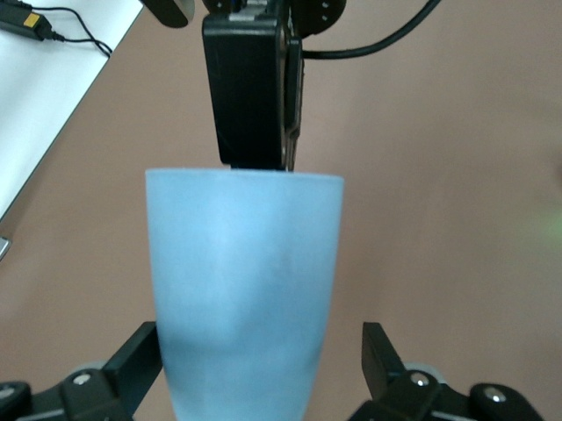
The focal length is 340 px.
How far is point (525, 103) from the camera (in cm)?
68.2
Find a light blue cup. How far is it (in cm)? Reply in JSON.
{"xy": [242, 239], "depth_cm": 11.3}
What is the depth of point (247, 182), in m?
0.108
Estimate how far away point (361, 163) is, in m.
0.629
